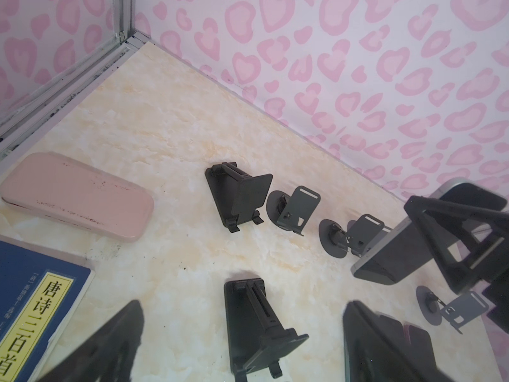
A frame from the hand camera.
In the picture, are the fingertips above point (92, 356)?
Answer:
yes
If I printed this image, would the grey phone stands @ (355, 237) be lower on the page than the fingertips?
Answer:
no
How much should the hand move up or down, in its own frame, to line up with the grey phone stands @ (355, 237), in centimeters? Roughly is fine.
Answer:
18 cm down
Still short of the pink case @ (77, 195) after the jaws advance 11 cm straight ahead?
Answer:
yes
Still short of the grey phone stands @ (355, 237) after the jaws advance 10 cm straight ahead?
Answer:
yes
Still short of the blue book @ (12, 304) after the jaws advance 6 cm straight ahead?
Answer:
yes
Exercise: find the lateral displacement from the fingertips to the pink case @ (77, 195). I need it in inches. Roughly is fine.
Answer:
8 in left
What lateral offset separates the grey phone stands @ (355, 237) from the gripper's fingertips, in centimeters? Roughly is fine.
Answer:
23 cm right
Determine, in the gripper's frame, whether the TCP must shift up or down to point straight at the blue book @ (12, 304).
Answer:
down
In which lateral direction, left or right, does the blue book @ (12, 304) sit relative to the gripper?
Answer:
left
